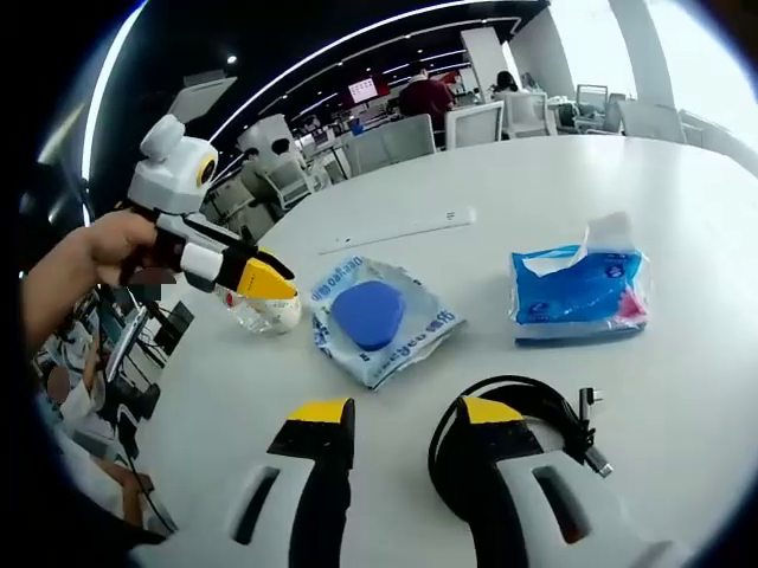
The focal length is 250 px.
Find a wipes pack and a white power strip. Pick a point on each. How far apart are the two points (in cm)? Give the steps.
Wipes pack: pixel (428, 324), depth: about 23.3 cm
White power strip: pixel (458, 215), depth: about 41.2 cm
Gap in the image plane: about 17.5 cm
Depth gap = 41.2 - 23.3 = 17.9 cm
Straight-line distance = sqrt(gap in the image plane^2 + depth gap^2) = sqrt(17.5^2 + 17.9^2) = 25.0 cm
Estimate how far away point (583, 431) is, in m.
0.110
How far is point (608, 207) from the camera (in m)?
0.291
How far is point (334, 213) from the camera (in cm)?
67.7
